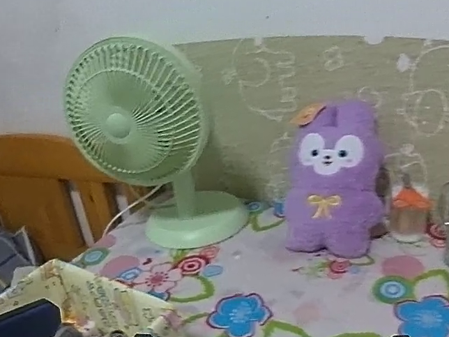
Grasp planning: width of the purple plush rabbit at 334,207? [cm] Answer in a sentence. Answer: In reality, the purple plush rabbit at 334,207 is 12 cm wide.
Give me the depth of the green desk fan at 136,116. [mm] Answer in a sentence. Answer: The estimated depth of the green desk fan at 136,116 from the camera is 503 mm.
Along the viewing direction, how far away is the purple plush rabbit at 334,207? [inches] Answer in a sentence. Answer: The distance from the camera to the purple plush rabbit at 334,207 is 22 in.
